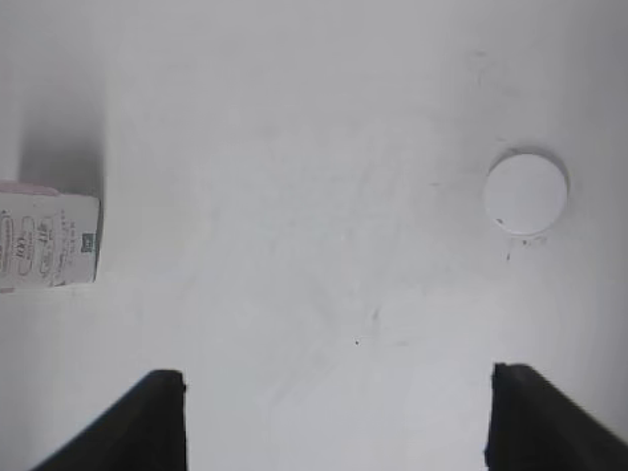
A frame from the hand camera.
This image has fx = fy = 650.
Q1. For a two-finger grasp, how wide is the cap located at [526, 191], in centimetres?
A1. Looks like 4 cm.

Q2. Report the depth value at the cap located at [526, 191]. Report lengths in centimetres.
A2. Somewhere near 32 cm.

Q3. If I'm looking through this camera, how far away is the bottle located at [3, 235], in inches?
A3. About 13 in from the camera.

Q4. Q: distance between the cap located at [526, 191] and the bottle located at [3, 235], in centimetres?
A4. Roughly 26 cm in a straight line.

